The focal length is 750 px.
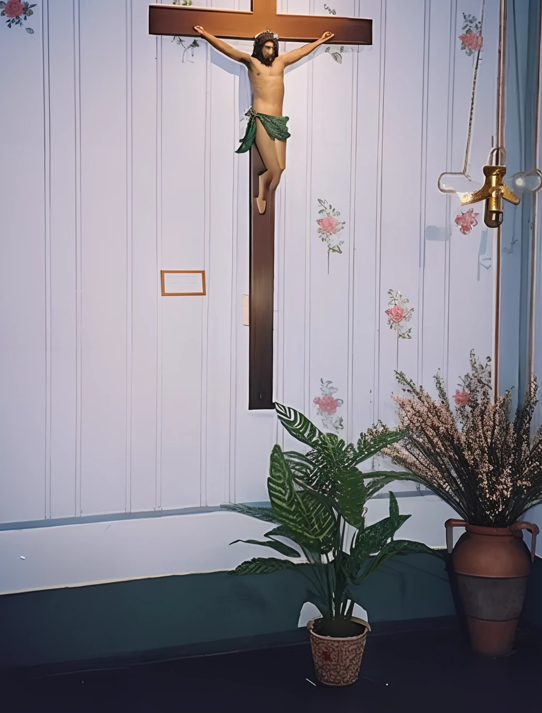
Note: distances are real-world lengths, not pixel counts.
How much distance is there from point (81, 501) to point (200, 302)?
761 millimetres

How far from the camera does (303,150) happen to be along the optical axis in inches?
101

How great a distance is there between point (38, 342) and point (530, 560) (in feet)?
5.96

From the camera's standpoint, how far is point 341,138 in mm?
2581

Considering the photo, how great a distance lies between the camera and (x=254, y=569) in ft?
7.52

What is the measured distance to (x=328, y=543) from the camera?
2.31 m

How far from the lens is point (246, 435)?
257 centimetres

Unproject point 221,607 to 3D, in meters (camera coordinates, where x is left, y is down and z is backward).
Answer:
(0.17, 0.85, -2.54)

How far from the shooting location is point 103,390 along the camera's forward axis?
2.44m

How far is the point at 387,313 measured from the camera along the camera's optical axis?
2658 mm

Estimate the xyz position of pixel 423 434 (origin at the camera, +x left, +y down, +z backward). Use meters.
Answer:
(-0.51, 0.26, -2.53)

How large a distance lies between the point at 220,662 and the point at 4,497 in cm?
89

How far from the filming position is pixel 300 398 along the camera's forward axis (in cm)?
260

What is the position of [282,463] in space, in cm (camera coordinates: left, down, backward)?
(-4, 33, -232)

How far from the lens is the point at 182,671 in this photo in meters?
2.40

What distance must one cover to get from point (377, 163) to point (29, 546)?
174 cm

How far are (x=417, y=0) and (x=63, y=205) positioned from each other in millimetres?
1422

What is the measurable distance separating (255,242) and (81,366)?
2.31 ft
